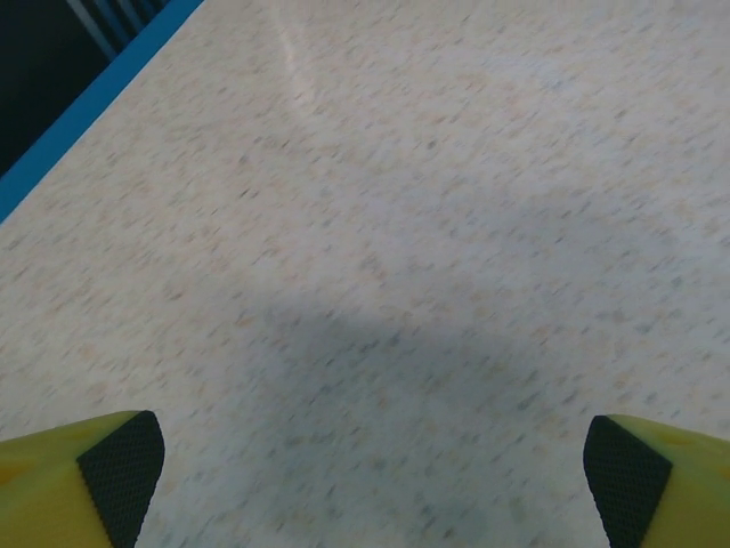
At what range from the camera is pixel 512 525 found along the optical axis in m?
0.142

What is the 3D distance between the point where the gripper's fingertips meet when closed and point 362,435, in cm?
7.5

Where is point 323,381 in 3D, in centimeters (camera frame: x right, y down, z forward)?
(-1.6, 4.3, 17.6)

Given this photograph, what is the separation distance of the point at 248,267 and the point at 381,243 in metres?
0.064

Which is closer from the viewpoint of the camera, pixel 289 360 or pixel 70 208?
pixel 289 360

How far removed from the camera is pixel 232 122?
0.885 ft

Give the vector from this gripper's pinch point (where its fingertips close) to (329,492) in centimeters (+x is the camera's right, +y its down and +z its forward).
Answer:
(-1.4, 4.3, 6.2)

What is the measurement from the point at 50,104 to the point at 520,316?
0.334 meters

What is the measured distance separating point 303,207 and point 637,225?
0.504 feet

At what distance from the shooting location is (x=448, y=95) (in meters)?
0.252

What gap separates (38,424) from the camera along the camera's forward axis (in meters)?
0.186

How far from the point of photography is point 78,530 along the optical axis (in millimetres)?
69

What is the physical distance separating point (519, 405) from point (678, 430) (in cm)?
8.3

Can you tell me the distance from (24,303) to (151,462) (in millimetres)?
185

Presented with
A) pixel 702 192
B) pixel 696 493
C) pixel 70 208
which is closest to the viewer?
pixel 696 493

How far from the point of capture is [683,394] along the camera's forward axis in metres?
0.154

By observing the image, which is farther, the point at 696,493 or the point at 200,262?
the point at 200,262

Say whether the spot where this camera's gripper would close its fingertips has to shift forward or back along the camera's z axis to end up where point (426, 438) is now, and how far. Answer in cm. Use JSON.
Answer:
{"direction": "forward", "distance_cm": 6.7}

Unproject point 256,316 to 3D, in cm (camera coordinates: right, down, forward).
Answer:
(-4.8, 1.9, 19.7)

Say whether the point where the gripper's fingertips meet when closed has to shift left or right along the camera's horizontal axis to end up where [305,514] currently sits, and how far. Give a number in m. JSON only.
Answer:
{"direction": "left", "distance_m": 0.022}

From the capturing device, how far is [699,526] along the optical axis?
0.204ft

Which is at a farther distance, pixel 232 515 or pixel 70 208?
pixel 70 208

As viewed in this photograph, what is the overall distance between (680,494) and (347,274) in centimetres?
15.0

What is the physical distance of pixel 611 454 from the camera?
0.083 metres

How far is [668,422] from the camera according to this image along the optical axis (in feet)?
0.491

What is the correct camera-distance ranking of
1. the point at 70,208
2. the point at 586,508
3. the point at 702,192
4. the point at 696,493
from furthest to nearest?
the point at 70,208 > the point at 702,192 > the point at 586,508 > the point at 696,493

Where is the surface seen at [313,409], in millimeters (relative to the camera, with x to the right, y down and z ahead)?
(-20, 52, 171)
